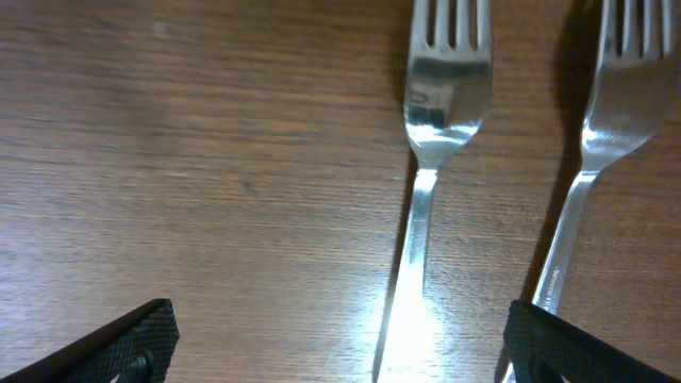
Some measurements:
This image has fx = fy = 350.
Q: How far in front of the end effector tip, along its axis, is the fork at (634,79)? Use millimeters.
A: Around 41 millimetres to go.
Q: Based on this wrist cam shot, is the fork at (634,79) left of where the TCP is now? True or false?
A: false
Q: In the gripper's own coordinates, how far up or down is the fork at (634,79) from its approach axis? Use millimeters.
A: Shift 58 millimetres up to line up.
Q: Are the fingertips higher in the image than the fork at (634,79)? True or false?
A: False.
